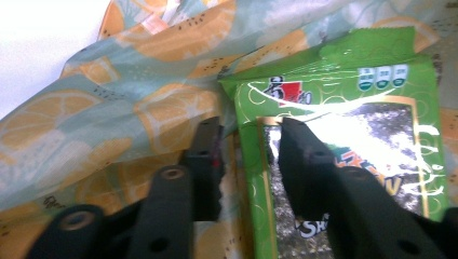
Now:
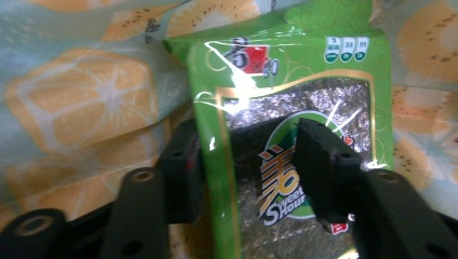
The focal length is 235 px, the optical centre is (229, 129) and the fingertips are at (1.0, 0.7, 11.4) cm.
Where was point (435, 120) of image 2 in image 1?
out of view
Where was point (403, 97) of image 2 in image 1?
out of view
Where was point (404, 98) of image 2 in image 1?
out of view
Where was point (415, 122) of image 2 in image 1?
out of view
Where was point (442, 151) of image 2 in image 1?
out of view
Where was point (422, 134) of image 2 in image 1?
out of view
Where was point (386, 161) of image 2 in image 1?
[436, 186]
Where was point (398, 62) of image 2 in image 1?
[456, 86]
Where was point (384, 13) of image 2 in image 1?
[442, 40]
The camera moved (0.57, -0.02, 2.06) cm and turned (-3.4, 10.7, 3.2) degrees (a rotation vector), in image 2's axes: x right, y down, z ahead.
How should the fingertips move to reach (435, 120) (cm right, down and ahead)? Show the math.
Match in image 1: out of view, so can't triangulate
Depth by eye ≈ 12.1 cm
Right of the camera ≈ 10.8 cm
Down from the camera ≈ -0.5 cm
Offset = (right, down, depth) - fingertips = (10.8, -0.5, 12.1) - (1.0, 0.7, 11.4) = (9.8, -1.2, 0.7) cm
Would the fingertips close on that exact spot? no
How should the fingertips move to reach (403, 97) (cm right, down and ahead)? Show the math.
Match in image 1: out of view, so can't triangulate
Depth by eye ≈ 12.9 cm
Right of the camera ≈ 9.7 cm
Down from the camera ≈ -1.8 cm
Offset = (right, down, depth) - fingertips = (9.7, -1.8, 12.9) - (1.0, 0.7, 11.4) = (8.7, -2.5, 1.5) cm
Would the fingertips close on that exact spot? no
